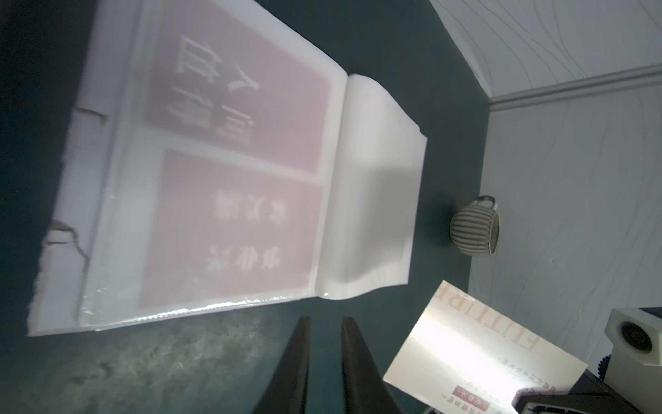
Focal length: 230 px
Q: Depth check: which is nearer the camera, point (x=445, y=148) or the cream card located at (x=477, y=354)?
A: the cream card located at (x=477, y=354)
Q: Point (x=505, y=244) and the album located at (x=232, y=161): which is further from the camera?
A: point (x=505, y=244)
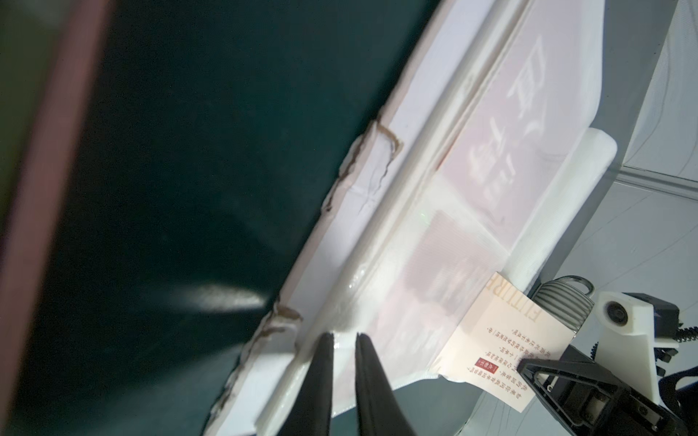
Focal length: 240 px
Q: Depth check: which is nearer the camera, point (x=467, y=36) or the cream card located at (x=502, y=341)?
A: point (x=467, y=36)
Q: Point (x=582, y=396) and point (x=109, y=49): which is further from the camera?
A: point (x=582, y=396)
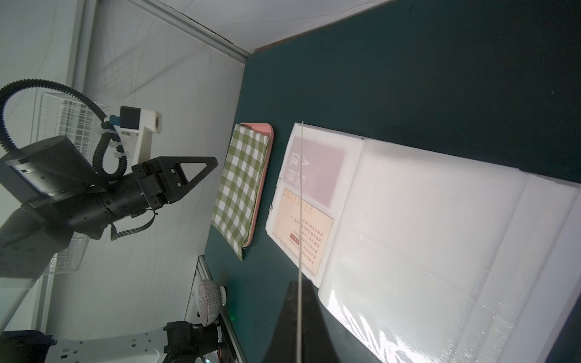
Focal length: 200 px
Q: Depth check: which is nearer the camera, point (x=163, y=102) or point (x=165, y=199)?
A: point (x=165, y=199)
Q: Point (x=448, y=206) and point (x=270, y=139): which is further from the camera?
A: point (x=270, y=139)
